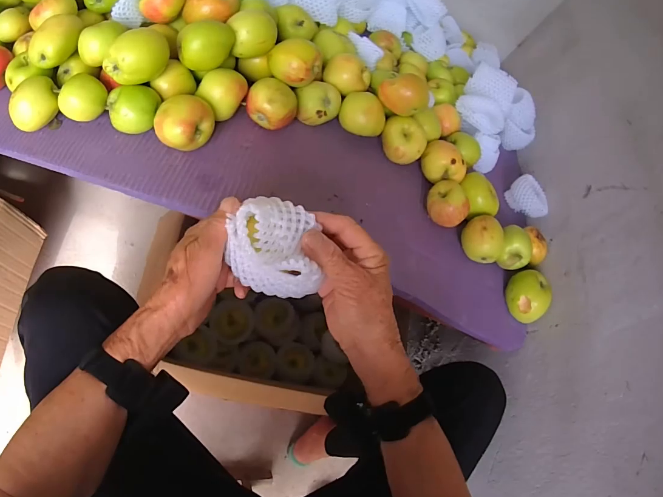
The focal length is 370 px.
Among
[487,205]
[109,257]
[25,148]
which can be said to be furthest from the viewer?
[109,257]

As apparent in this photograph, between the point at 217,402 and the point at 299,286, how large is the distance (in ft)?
1.799

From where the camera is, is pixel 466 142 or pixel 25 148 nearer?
pixel 25 148

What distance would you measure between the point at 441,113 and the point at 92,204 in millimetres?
766

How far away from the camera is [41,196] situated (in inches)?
27.40

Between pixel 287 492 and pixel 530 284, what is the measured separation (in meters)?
0.638

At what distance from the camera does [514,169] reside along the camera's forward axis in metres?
0.720

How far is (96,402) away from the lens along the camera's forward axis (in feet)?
0.717

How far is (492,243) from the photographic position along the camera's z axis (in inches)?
19.31

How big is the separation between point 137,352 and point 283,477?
0.608 metres

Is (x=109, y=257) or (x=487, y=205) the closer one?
(x=487, y=205)

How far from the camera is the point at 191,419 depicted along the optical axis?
648mm

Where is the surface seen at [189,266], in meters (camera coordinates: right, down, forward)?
(-0.107, 0.012, 0.269)

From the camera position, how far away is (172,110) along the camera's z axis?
0.349 metres

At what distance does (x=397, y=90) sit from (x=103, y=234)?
67.6 centimetres

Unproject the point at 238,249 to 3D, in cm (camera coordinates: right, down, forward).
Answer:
(-6.9, 0.1, 27.3)

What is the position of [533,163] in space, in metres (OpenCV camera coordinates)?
(0.433, -0.187, 0.694)

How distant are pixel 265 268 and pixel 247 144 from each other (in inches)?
8.96

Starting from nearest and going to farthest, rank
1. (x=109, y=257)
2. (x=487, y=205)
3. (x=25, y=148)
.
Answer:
(x=25, y=148)
(x=487, y=205)
(x=109, y=257)

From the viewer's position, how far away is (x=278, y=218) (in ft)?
0.918

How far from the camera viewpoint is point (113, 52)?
0.298m

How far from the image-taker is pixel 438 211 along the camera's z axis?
48.8 cm
